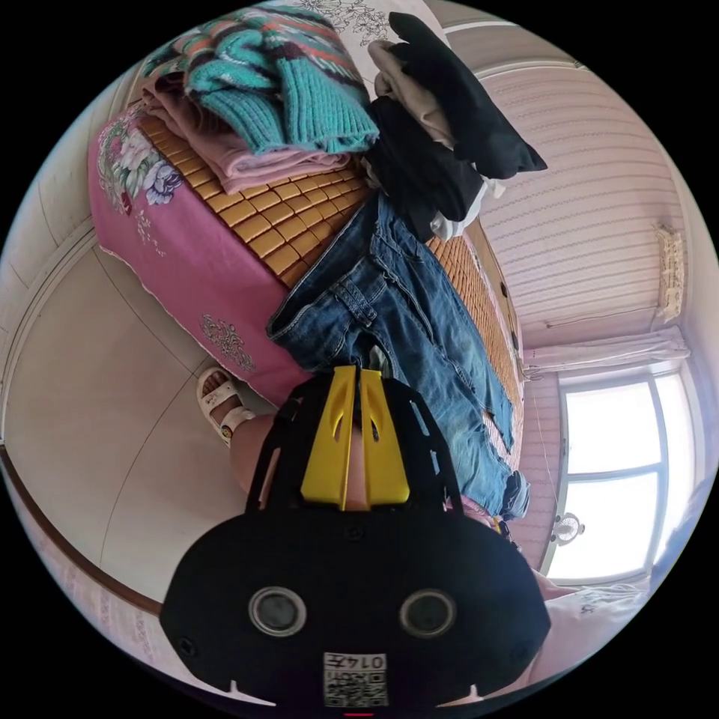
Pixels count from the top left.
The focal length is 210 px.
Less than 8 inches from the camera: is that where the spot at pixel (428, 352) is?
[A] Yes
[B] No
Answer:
B
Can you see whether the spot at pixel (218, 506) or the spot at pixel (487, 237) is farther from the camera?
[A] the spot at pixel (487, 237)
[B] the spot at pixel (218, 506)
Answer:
A
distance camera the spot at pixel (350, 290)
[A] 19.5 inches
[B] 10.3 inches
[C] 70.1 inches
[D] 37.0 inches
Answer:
B
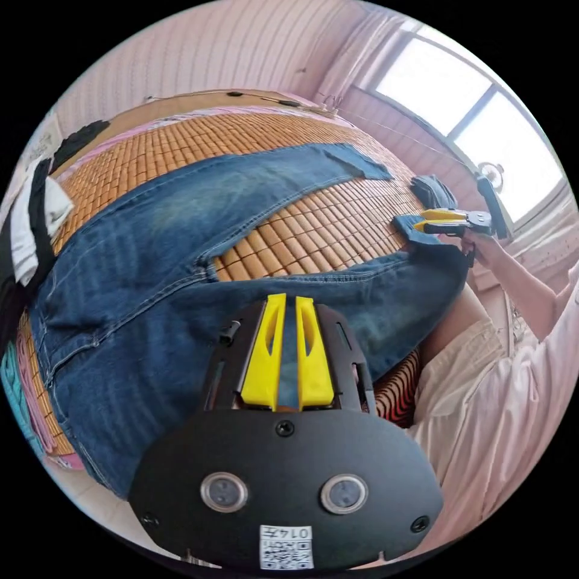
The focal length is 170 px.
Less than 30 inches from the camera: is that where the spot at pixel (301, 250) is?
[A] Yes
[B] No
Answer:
A
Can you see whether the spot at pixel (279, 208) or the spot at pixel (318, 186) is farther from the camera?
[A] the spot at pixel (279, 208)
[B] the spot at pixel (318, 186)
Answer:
B
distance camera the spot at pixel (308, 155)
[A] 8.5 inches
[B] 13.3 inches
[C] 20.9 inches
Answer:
C
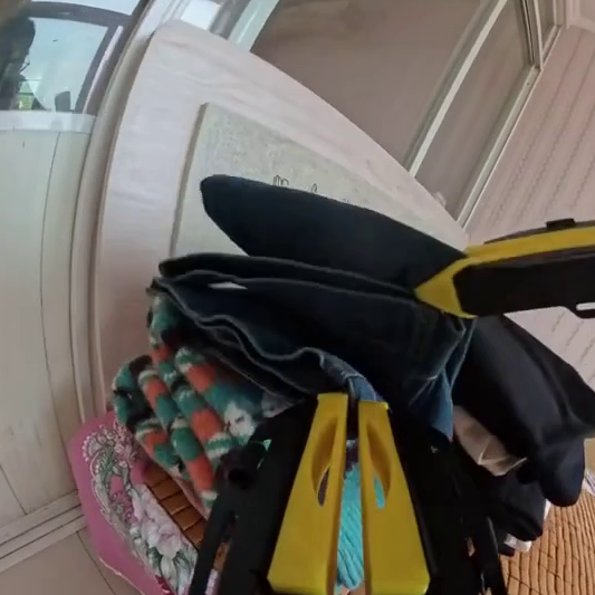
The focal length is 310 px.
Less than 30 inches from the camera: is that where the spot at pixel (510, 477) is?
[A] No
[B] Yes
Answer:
B
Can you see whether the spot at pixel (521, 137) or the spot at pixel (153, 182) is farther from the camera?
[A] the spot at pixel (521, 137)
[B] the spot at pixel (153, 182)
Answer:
A
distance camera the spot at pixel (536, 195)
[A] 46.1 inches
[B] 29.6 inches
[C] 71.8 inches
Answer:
C
